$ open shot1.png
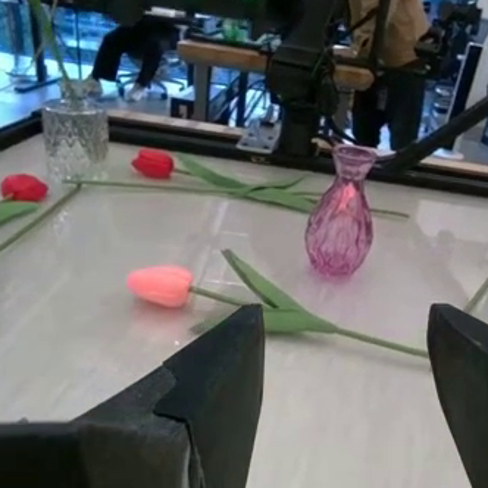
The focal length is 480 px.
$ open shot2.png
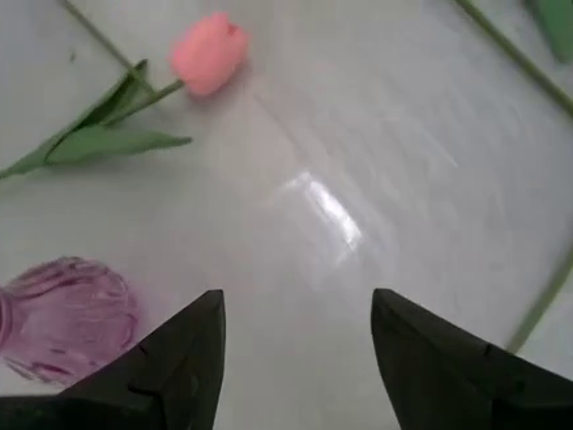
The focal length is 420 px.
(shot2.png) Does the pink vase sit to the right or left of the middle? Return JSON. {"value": "left"}
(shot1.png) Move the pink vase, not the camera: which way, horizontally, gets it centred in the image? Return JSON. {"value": "left"}
